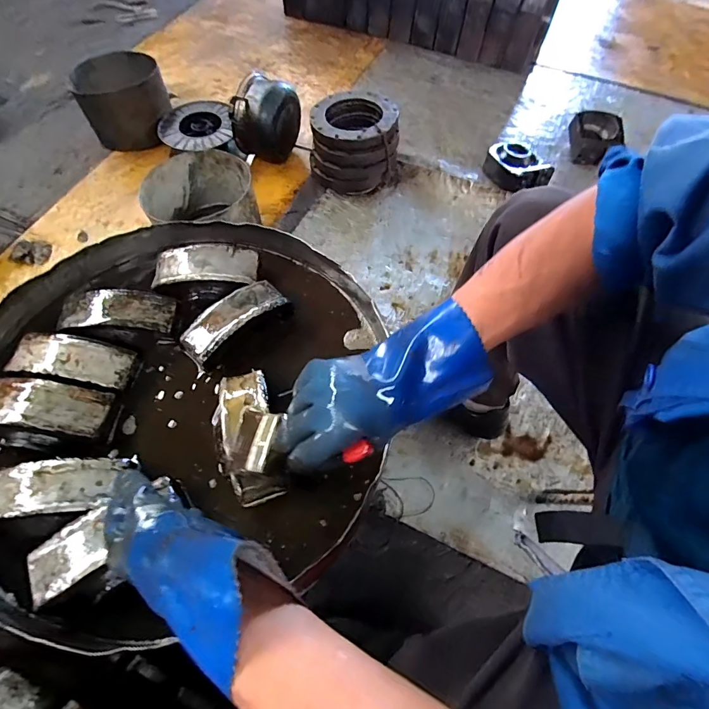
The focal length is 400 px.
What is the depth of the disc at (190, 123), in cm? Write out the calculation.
Edge pixels: (157, 128), (232, 128)
True span ≈ 23.8 cm
Apparent span = 232 - 157 = 75 px
Distance = focal length × true span / apparent span = 400 × 23.8 / 75 = 126.9 cm
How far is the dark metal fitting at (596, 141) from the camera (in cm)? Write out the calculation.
Edge pixels: (568, 138), (624, 138)
True span ≈ 19.3 cm
Apparent span = 624 - 568 = 56 px
Distance = focal length × true span / apparent span = 400 × 19.3 / 56 = 137.9 cm
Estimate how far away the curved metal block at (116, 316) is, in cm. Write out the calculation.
Edge pixels: (61, 309), (175, 315)
True span ≈ 16.4 cm
Apparent span = √((175 - 61)² + (315 - 309)²) = 114 px
Distance = focal length × true span / apparent span = 400 × 16.4 / 114 = 57.5 cm
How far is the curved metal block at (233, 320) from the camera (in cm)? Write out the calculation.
Edge pixels: (185, 354), (273, 286)
True span ≈ 16.1 cm
Apparent span = √((273 - 185)² + (354 - 286)²) = 111 px
Distance = focal length × true span / apparent span = 400 × 16.1 / 111 = 58.0 cm
